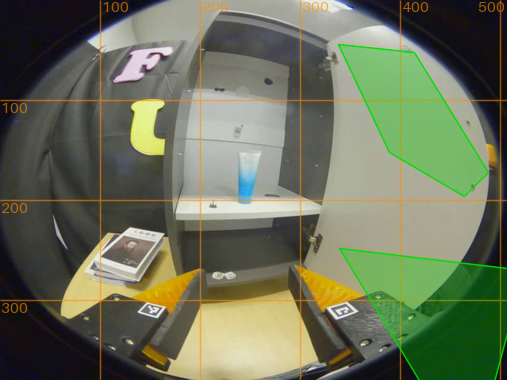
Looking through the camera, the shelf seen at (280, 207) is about 40.4 cm away.
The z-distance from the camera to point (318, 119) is 44.8 cm.
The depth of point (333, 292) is 9.1 cm.
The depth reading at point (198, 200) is 39.5 cm.
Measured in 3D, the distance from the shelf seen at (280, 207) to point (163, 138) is 63.0 cm.
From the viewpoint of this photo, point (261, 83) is 56.2 cm away.
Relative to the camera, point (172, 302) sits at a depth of 7.9 cm.
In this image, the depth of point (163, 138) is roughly 66.5 cm.
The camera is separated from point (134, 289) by 37.0 cm.
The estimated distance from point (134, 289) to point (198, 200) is 45.3 cm.
